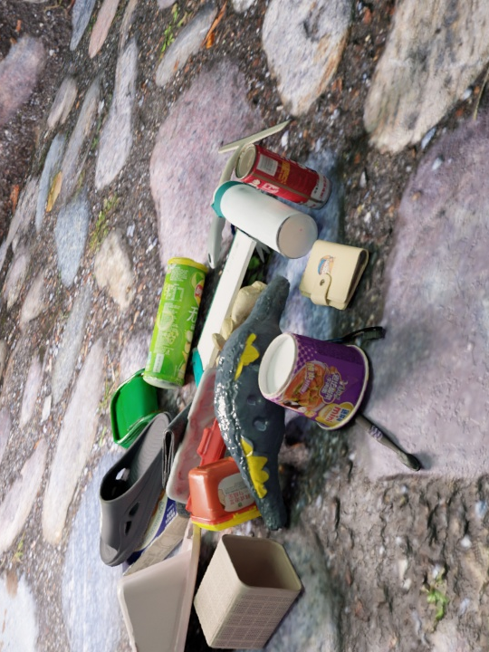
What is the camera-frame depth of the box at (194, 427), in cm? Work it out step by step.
Opposite edges: (216, 367), (174, 501)
Real size parallel to the image plane ≈ 20.1 cm
Apparent size = sqrt((216 - 174)^2 + (501 - 367)^2) = 140 px
Focal length ≈ 830 px
Depth = focal length * real size / apparent size = 830 * 20.1 / 140 = 119.2 cm
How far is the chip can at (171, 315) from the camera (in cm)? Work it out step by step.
Opposite edges: (189, 258), (162, 388)
Real size parallel to the image plane ≈ 22.7 cm
Apparent size = sqrt((189 - 162)^2 + (388 - 258)^2) = 133 px
Depth = focal length * real size / apparent size = 830 * 22.7 / 133 = 141.7 cm
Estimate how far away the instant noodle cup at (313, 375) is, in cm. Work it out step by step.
Opposite edges: (258, 370), (367, 391)
Real size parallel to the image plane ≈ 13.4 cm
Apparent size = sqrt((367 - 258)^2 + (391 - 370)^2) = 111 px
Depth = focal length * real size / apparent size = 830 * 13.4 / 111 = 100.2 cm
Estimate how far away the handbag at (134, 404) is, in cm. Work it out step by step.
Opposite edges: (157, 388), (113, 440)
Real size parallel to the image plane ≈ 12.0 cm
Apparent size = sqrt((157 - 113)^2 + (440 - 388)^2) = 68 px
Depth = focal length * real size / apparent size = 830 * 12.0 / 68 = 146.5 cm
